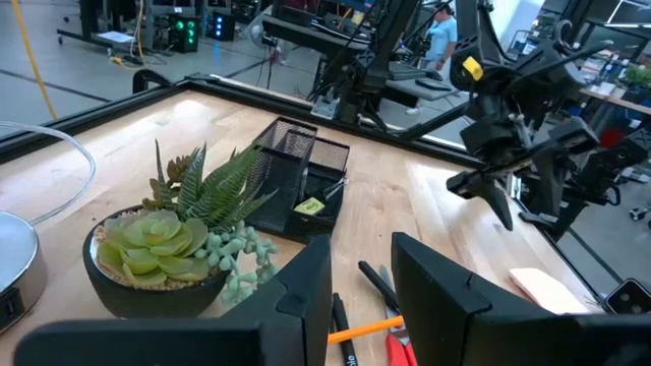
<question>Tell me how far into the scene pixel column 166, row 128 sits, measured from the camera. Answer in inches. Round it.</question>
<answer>21 in or so.</answer>
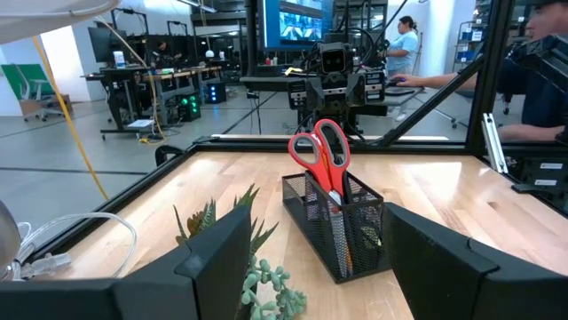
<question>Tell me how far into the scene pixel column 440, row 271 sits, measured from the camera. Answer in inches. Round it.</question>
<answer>3 in or so.</answer>
